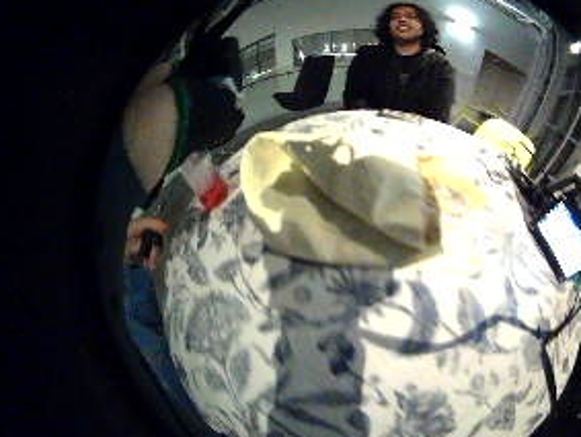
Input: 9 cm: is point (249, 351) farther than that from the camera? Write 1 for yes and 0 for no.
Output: 1
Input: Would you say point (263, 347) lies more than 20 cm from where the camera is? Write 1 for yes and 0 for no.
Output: 0
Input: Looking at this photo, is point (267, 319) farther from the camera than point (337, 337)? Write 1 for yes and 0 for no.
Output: 1
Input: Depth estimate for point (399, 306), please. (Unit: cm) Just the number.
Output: 10.3
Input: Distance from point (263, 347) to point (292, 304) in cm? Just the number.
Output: 5.2
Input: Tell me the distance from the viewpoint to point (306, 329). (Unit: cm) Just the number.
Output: 12.0
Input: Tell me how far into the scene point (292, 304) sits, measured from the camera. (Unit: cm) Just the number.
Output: 13.8
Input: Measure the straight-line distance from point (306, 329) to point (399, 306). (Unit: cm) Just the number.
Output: 8.8
